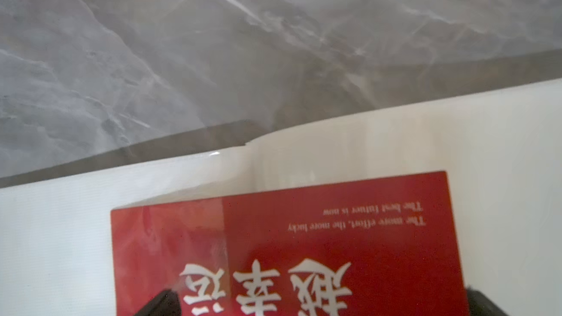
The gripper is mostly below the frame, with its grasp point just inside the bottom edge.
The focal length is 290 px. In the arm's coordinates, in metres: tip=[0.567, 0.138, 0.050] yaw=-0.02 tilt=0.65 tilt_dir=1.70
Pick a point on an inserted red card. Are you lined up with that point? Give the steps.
Inserted red card: at (315, 278)
Going straight down, the gripper lands at: (322, 297)
Error right in the image ≈ -0.002 m
Error up in the image ≈ 0.007 m
Image right, in the arm's axes = (cos(yaw), sin(yaw)) = (cos(-0.02), sin(-0.02)) = (1.000, -0.020)
Image up, in the arm's axes = (-sin(yaw), cos(yaw)) = (0.020, 1.000)
Move = error right × image right + error up × image up = -0.002 × (1.000, -0.020) + 0.007 × (0.020, 1.000) = (-0.002, 0.007) m
Target = tip + move = (0.567, 0.138) + (-0.002, 0.007) = (0.565, 0.145) m
Length of the move = √((-0.002)² + 0.007²) = 0.007 m
Lined up (within 0.02 m)? 0.007 < 0.02, so yes
